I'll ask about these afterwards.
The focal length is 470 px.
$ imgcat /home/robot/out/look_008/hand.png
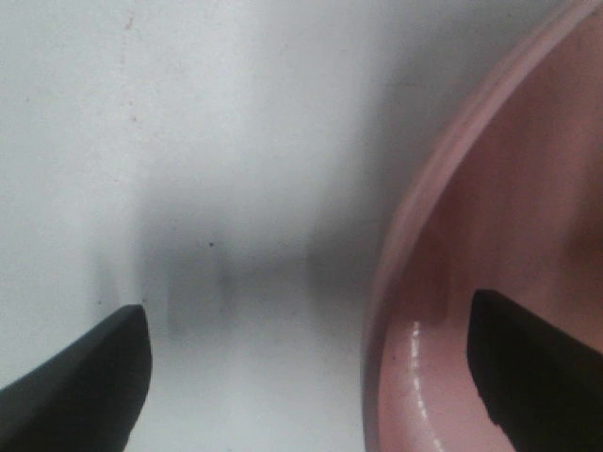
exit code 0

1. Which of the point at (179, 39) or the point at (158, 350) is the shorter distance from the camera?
The point at (179, 39).
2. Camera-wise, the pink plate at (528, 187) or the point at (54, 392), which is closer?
The point at (54, 392).
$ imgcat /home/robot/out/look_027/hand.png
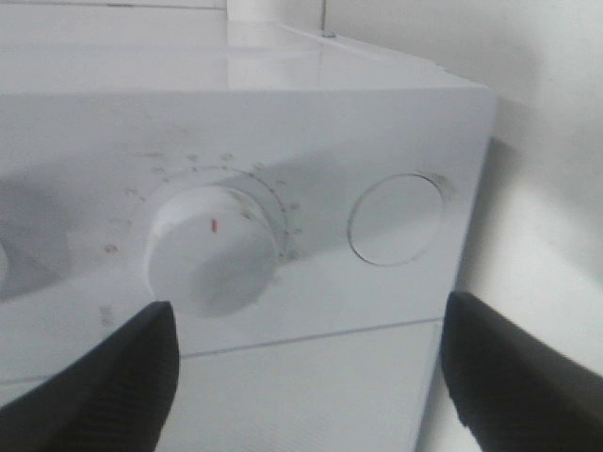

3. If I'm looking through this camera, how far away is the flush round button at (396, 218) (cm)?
Around 15.7 centimetres.
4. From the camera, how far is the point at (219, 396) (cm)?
Around 17.6 centimetres.
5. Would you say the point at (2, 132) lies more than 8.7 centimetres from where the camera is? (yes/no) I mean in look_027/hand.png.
Yes.
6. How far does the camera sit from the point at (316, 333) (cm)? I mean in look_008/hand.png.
Around 12.7 centimetres.
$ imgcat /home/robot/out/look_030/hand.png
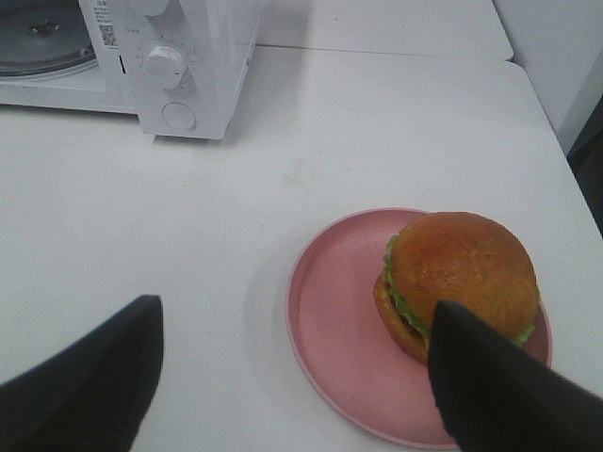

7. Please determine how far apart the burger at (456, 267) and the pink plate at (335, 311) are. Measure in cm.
Around 11.8 centimetres.
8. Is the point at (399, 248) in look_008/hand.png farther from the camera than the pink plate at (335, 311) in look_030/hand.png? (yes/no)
No.
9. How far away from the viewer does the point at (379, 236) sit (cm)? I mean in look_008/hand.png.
Around 12.3 centimetres.
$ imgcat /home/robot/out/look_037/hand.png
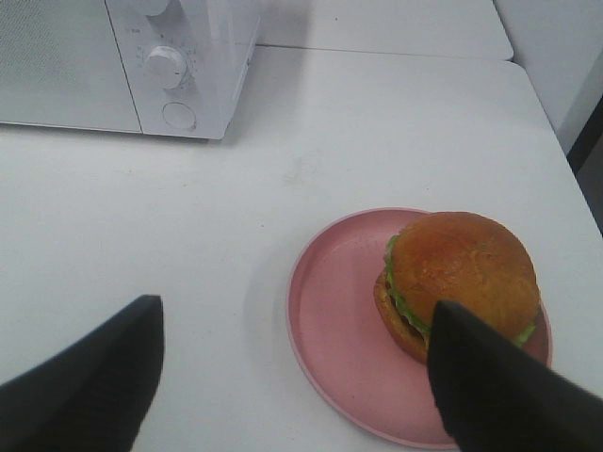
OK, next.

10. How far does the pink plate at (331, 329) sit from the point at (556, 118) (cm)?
Around 40.7 centimetres.
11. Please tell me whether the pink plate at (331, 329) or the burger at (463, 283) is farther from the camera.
The pink plate.
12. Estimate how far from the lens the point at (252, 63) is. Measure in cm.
Around 65.9 centimetres.
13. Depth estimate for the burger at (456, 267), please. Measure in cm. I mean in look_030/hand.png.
Around 30.2 centimetres.
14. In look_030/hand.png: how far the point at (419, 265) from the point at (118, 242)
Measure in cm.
Around 28.0 centimetres.
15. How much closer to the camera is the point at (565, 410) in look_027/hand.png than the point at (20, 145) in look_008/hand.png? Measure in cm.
3.7 centimetres.
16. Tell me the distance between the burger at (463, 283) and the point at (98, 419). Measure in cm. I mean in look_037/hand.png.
Around 25.7 centimetres.
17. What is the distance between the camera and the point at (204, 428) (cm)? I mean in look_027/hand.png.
Around 18.2 centimetres.
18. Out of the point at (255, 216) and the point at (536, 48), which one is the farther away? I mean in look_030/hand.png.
The point at (536, 48).
